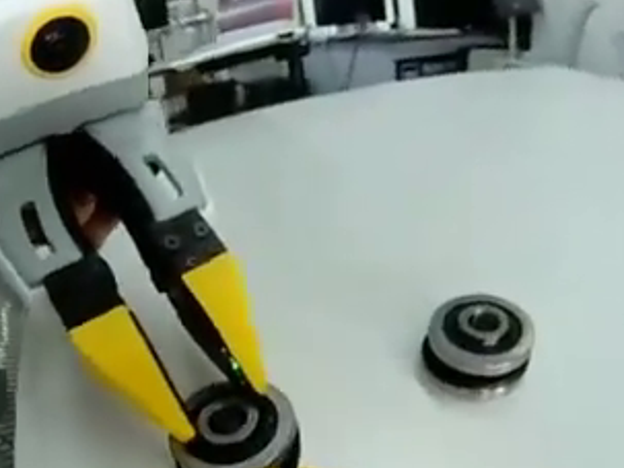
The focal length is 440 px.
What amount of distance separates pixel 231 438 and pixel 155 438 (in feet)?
0.152

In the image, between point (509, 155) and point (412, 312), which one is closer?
point (412, 312)

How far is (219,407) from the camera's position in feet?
0.429

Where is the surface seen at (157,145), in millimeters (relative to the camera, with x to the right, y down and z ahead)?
(-61, -36, 163)

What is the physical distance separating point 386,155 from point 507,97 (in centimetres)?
33.4

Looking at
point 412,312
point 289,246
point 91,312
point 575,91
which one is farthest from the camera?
point 575,91

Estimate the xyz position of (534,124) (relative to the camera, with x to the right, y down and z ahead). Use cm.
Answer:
(26.2, -13.0, 45.5)

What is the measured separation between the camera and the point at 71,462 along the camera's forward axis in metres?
0.133

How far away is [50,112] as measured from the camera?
0.136m

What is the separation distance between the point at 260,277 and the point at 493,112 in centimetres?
41.7

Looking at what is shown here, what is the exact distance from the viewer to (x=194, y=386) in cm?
16.7

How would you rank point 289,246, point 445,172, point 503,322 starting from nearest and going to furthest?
point 503,322
point 289,246
point 445,172

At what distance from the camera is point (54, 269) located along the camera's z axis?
12.3cm

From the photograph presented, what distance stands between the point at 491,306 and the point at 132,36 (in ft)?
0.559

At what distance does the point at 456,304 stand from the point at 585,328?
68mm

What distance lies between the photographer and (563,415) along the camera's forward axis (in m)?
0.129

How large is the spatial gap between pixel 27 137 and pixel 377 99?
21.95 inches

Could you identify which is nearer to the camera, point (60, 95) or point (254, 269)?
point (60, 95)

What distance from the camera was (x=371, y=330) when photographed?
0.614 feet

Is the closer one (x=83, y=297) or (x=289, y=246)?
(x=83, y=297)

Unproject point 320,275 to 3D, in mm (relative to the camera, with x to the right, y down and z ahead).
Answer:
(4, 22, 231)

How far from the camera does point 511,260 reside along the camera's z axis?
8.69 inches

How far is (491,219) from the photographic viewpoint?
264mm
